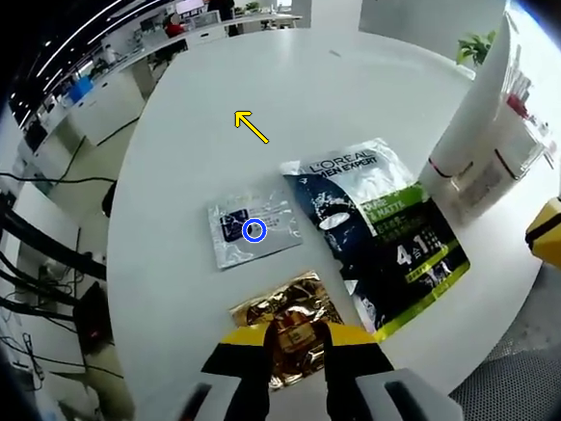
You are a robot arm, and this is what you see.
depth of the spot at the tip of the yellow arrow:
238 mm.
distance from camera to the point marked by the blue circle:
151 mm.
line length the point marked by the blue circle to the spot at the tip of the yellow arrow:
170 mm.
